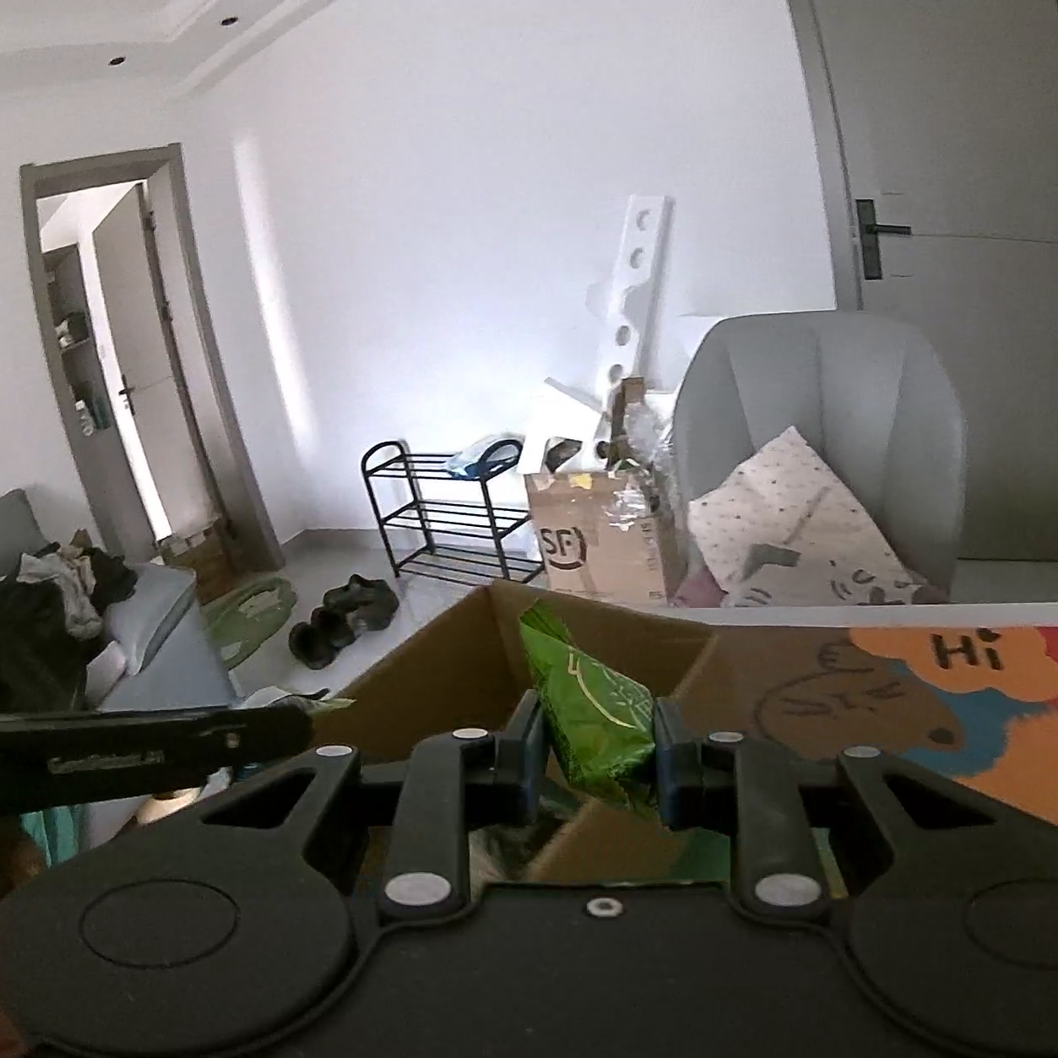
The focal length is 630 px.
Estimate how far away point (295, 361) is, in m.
2.316
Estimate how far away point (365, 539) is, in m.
2.615
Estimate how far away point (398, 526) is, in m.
2.450
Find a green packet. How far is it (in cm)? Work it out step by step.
Position in the image: (598, 710)
Endpoints: (548, 721), (648, 691)
Size in pixels = sqrt((648 - 548)^2 + (721 - 691)^2) = 104 px
Real size ≈ 2.2 cm
Distance from the camera = focal length * real size / size in pixels = 630 * 2.2 / 104 = 13.3 cm
